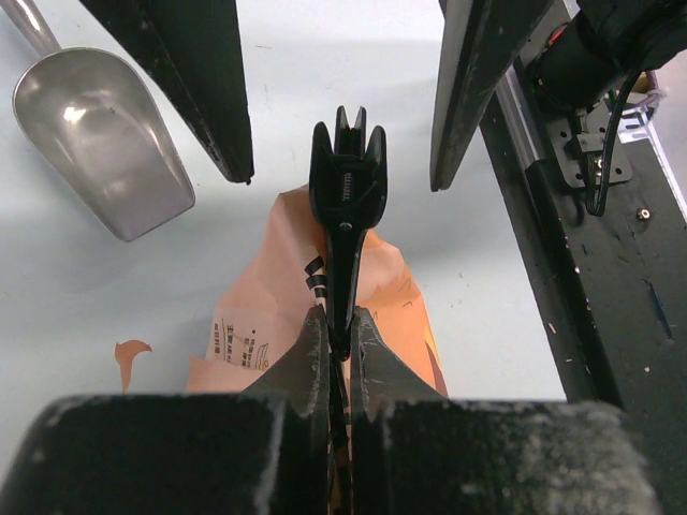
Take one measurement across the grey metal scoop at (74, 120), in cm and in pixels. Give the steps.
Real span ≈ 8.1 cm
Edges: (39, 149), (135, 71)
Span in pixels = sqrt((135 - 39)^2 + (149 - 71)^2) = 124 px
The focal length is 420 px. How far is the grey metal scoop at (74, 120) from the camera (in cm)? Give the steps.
Distance = focal length * real span / span in pixels = 420 * 8.1 / 124 = 27.4 cm
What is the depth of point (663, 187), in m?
0.368
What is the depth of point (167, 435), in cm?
3.2
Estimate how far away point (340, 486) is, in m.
0.094
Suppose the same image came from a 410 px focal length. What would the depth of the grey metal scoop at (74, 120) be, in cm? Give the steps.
Distance = focal length * real span / span in pixels = 410 * 8.1 / 124 = 26.8 cm
